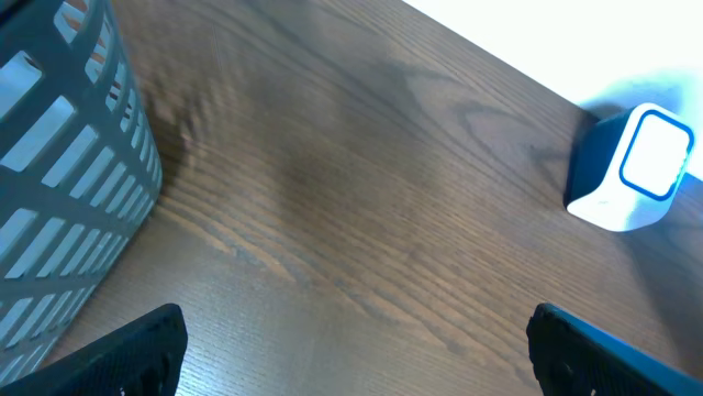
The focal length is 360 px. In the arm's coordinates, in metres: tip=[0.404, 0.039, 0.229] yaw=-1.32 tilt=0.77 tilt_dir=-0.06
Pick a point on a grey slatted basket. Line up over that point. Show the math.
Grey slatted basket: at (79, 155)
Where the gripper would land: (275, 304)
Offset right in the picture ≈ -0.117 m
Offset up in the picture ≈ 0.075 m
Picture right, in the arm's axes = (cos(yaw), sin(yaw)) = (cos(-1.32), sin(-1.32)) = (0.248, -0.969)
Picture up, in the arm's axes = (-sin(yaw), cos(yaw)) = (0.969, 0.248)
Move = offset right * picture right + offset up * picture up = -0.117 * (0.248, -0.969) + 0.075 * (0.969, 0.248) = (0.044, 0.132) m
Target = tip + move = (0.404, 0.039) + (0.044, 0.132) = (0.448, 0.171) m
Length of the move = sqrt(0.044^2 + 0.132^2) = 0.139 m
Lined up before the move (within 0.02 m)? 0.139 >= 0.02, so no
